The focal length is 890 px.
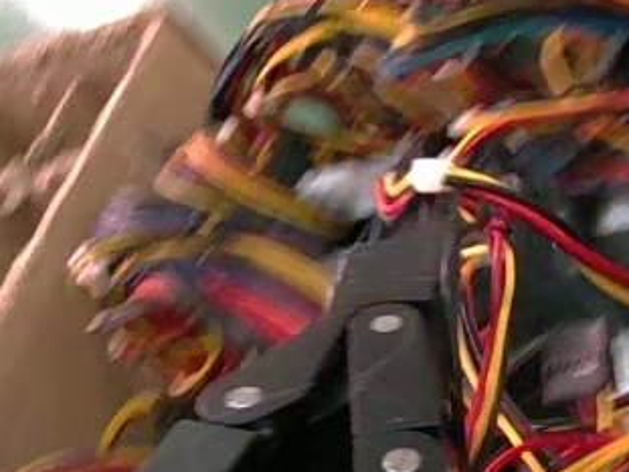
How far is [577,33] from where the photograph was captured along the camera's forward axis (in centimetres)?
26.0

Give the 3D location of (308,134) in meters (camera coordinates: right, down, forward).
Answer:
(-0.001, -0.045, 0.396)

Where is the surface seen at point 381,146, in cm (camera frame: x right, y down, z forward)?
(3.1, -4.0, 39.3)

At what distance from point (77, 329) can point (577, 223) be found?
236 mm

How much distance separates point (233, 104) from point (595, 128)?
0.239 metres

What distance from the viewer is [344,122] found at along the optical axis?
0.387 m

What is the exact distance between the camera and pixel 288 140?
400mm

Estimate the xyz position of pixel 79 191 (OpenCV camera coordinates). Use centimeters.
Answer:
(-10.8, -2.2, 45.3)

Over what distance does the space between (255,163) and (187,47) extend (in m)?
0.155

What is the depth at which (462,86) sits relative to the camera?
1.003ft

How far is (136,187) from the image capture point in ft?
1.551

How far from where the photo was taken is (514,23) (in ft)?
0.832

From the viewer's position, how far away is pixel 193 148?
1.362ft

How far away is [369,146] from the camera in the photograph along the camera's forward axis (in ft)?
1.300

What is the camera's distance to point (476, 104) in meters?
0.305

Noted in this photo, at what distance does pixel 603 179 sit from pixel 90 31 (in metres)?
0.365
